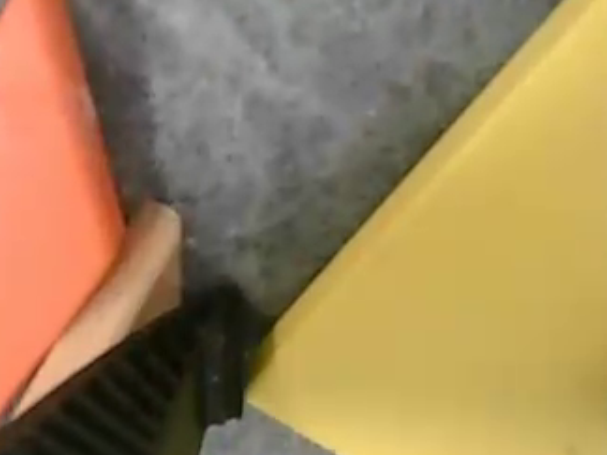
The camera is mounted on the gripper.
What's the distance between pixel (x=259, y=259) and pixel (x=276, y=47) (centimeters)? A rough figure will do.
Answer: approx 3 centimeters
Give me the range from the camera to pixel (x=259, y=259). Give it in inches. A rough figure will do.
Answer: 4 inches.
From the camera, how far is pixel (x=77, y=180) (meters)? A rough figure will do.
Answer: Approximately 0.10 meters.
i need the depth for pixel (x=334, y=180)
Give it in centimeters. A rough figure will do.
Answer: Approximately 11 centimeters.
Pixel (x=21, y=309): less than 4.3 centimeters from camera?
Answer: no
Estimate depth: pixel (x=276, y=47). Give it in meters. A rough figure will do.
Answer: Estimated at 0.10 meters.
